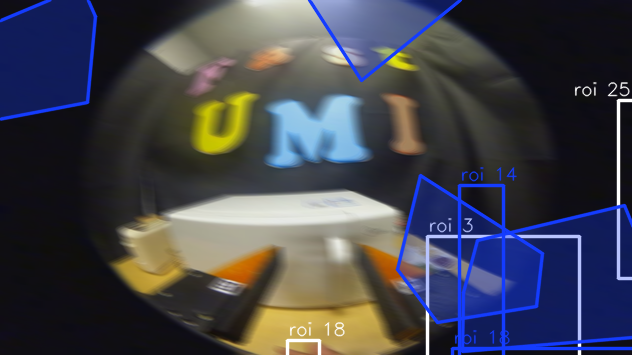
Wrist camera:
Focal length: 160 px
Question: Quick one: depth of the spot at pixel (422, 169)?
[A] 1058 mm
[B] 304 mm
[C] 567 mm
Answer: [C] 567 mm

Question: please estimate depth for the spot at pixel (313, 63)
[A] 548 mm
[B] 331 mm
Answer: [A] 548 mm

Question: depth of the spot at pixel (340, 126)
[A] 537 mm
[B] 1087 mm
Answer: [A] 537 mm

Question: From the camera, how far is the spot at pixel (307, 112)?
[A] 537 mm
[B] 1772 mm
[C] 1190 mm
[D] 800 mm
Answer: [A] 537 mm

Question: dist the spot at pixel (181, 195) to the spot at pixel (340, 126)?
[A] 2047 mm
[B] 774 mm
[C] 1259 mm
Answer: [B] 774 mm

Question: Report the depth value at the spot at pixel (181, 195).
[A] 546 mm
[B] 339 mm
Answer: [A] 546 mm

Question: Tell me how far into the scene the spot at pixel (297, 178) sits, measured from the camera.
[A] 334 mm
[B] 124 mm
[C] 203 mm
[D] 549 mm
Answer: [D] 549 mm

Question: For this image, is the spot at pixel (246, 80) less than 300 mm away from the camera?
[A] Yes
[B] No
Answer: [B] No

